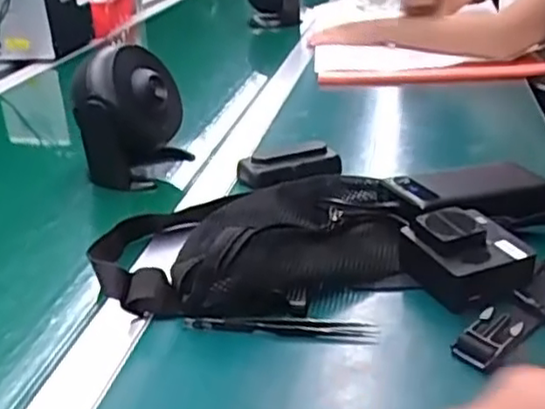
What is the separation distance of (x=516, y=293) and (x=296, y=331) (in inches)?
6.13

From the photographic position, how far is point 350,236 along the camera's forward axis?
0.553m

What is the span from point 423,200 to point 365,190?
0.075m

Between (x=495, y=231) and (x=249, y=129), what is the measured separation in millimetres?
898

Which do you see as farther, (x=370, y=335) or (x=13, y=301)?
(x=13, y=301)

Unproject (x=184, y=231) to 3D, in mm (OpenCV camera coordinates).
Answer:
(-79, 24, 625)

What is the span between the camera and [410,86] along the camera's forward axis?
1025 millimetres

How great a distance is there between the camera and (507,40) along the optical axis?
3.484 ft

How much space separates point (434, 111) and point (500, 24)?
0.166 metres

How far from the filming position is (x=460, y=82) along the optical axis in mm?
1040

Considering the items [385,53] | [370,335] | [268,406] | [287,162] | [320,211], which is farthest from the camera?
[385,53]

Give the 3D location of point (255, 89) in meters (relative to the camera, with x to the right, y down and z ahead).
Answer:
(-0.033, -0.225, 1.349)

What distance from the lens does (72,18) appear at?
1.274 m

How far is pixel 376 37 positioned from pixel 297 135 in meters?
0.436

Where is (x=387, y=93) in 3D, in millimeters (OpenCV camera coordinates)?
(172, -167, 1024)

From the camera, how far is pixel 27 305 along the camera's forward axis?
1.715 ft

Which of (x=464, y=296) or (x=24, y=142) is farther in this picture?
(x=24, y=142)

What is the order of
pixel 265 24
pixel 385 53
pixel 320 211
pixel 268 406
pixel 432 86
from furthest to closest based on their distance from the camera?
pixel 265 24, pixel 385 53, pixel 432 86, pixel 320 211, pixel 268 406

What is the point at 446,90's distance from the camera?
105.0 centimetres

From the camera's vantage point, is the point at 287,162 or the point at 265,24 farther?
the point at 265,24

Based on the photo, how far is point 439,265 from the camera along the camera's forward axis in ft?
1.566

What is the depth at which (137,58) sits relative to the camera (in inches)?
28.44

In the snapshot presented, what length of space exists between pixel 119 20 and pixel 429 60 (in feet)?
2.507
